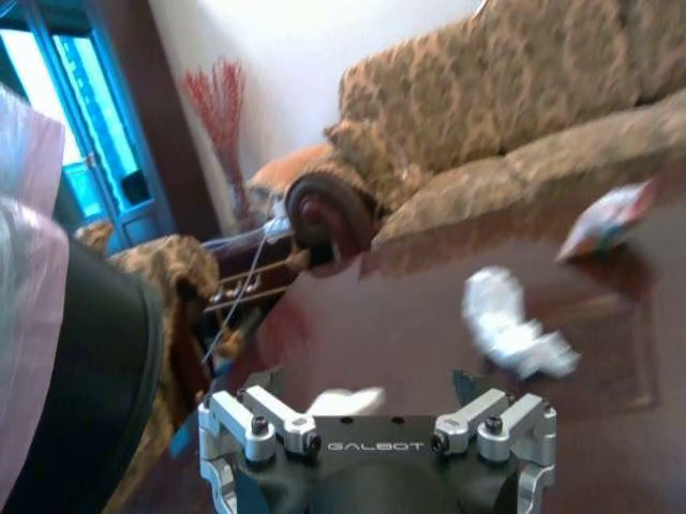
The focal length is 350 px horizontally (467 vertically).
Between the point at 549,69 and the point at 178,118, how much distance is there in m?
2.164

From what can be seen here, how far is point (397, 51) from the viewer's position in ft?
5.557

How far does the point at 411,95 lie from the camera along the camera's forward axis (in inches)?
65.88

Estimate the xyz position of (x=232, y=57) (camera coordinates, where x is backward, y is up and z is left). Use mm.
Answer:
(-2211, 982, 725)

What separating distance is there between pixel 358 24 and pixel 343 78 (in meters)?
0.342

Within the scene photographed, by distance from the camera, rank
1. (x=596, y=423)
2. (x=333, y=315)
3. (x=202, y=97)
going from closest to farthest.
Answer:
(x=596, y=423)
(x=333, y=315)
(x=202, y=97)

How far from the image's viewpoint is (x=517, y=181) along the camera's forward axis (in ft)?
3.772

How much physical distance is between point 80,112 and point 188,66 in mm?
691

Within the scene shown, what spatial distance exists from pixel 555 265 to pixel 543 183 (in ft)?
2.246

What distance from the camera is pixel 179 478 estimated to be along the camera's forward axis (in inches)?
14.97

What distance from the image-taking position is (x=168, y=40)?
7.571ft

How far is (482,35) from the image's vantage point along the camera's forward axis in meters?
1.578

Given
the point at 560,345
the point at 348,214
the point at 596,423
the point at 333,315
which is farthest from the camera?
the point at 348,214

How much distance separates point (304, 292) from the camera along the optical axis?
0.779 meters

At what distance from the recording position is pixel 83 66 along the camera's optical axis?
221.9 centimetres

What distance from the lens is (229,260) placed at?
1.607 metres

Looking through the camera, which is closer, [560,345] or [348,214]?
[560,345]

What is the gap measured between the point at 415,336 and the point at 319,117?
73.19 inches

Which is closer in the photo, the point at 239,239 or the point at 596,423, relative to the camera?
the point at 596,423

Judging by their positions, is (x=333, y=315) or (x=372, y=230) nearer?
(x=333, y=315)

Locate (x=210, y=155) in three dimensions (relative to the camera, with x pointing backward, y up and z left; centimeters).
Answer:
(-245.7, 56.8, 95.5)

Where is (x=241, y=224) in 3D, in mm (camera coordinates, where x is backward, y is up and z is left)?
(-2221, 186, 663)

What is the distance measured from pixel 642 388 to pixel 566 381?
50mm
